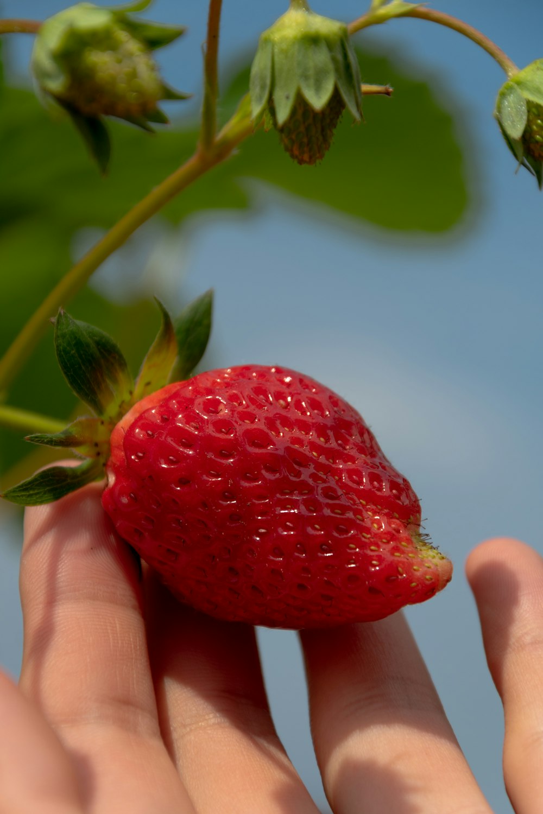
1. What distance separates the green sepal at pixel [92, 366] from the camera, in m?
Roughly 0.177 m
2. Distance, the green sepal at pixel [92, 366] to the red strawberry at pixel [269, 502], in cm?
Roughly 3.0 cm
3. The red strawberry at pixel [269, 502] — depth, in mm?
Roughly 175 mm
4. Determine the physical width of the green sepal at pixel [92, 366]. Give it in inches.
Roughly 0.3 in
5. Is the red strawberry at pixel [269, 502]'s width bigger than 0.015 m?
Yes
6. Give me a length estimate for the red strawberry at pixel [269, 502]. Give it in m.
Roughly 0.049 m
